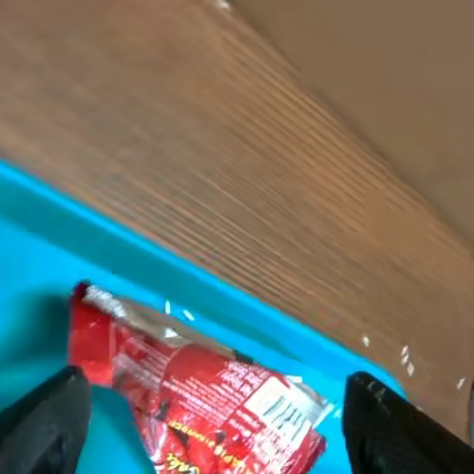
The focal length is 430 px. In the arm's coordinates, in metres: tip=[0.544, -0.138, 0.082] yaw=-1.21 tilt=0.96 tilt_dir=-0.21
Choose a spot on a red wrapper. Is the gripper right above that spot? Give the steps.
Red wrapper: at (227, 419)
Spot straight below the gripper: (118, 383)
Error right in the picture: about 0.029 m
Error up in the picture: about -0.010 m
Picture right, in the arm's axes = (cos(yaw), sin(yaw)) = (cos(-1.21), sin(-1.21)) = (0.353, -0.936)
Picture up, in the arm's axes = (-sin(yaw), cos(yaw)) = (0.936, 0.353)
Move = error right * picture right + error up * picture up = 0.029 * (0.353, -0.936) + (-0.010) * (0.936, 0.353) = (0.001, -0.031) m
New position = tip + move = (0.544, -0.138) + (0.001, -0.031) = (0.545, -0.169) m
Length of the move = sqrt(0.001^2 + (-0.031)^2) = 0.031 m
Lined up (within 0.02 m)? 0.031 >= 0.02, so no
